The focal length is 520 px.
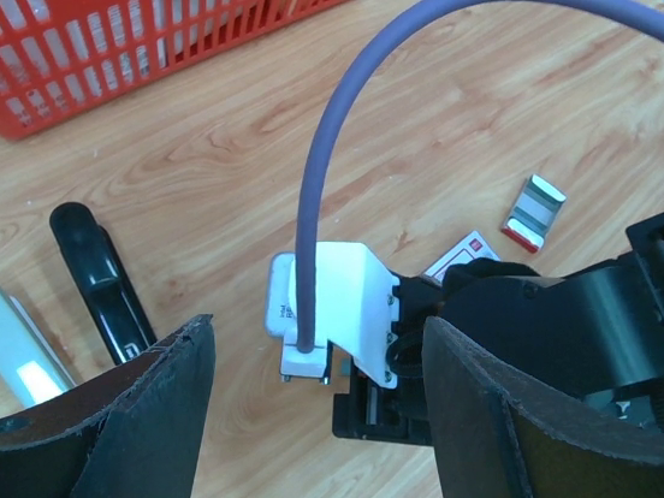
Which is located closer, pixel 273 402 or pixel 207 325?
pixel 207 325

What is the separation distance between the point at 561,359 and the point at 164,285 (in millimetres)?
307

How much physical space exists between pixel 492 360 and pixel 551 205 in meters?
0.428

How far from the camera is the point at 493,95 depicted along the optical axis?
0.541m

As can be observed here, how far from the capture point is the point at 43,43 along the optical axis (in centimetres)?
33.6

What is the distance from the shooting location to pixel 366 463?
37.9 centimetres

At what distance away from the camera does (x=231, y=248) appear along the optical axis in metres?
0.418

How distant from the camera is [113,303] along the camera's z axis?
0.340 m

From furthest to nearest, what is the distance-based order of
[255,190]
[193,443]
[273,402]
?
1. [255,190]
2. [273,402]
3. [193,443]

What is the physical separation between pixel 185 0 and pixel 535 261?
14.33 inches

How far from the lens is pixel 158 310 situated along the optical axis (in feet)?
1.272

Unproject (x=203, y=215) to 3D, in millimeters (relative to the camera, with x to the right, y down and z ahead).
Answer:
(-105, -27, 424)

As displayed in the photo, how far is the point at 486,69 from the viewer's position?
1.810 feet

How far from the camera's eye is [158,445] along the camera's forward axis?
9.4cm

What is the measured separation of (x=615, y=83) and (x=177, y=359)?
0.628 metres

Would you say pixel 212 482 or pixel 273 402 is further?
pixel 273 402

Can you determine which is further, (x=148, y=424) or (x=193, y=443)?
(x=193, y=443)

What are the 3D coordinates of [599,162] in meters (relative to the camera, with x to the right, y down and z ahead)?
(0.274, -0.088, 0.538)

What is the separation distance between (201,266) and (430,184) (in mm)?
219

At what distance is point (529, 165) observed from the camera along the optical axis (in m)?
0.517

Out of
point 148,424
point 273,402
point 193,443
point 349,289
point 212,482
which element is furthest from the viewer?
point 273,402

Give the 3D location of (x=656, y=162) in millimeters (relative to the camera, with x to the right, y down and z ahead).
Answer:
(342, -91, 555)

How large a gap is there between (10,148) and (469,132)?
40.7cm
